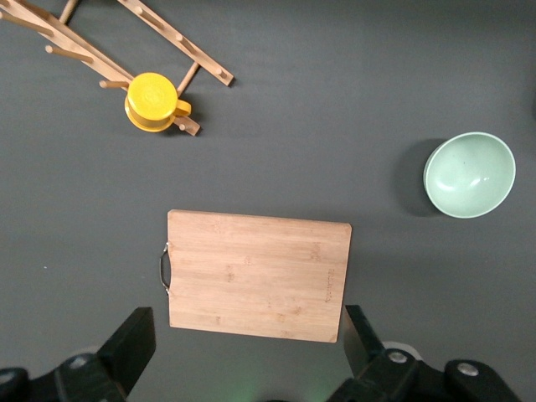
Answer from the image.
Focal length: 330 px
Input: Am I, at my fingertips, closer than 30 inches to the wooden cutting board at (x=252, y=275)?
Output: Yes.
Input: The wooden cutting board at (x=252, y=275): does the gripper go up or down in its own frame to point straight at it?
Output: Down.
